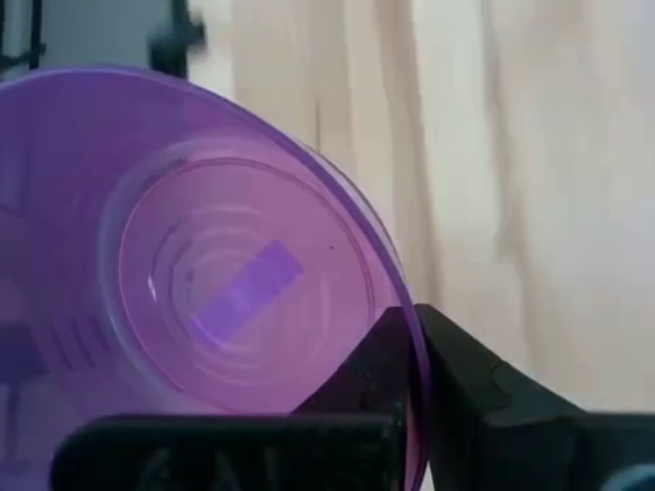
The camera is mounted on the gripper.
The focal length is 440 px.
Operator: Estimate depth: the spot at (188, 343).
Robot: approx. 14.2 cm
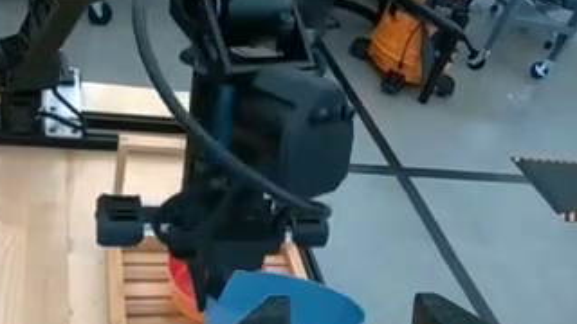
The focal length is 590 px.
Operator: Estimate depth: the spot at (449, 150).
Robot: approx. 289.0 cm
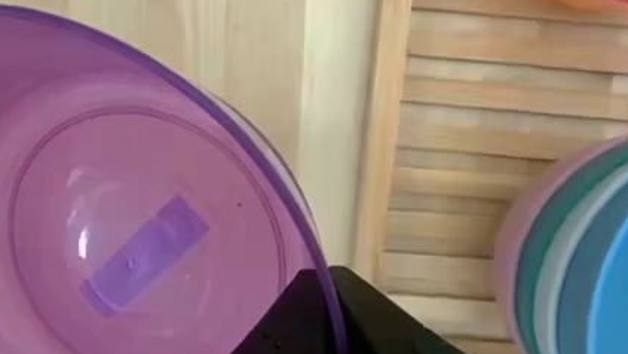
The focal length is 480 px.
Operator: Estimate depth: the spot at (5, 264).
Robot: approx. 12.5 cm
